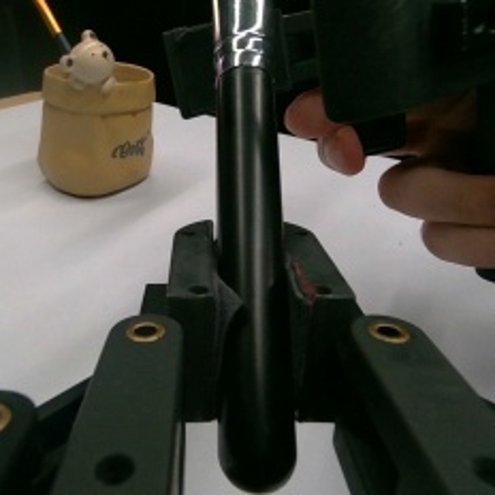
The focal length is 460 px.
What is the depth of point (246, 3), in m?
0.093
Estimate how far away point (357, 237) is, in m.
0.311
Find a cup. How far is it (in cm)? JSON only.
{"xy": [94, 152], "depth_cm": 30.6}
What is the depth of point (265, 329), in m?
0.075
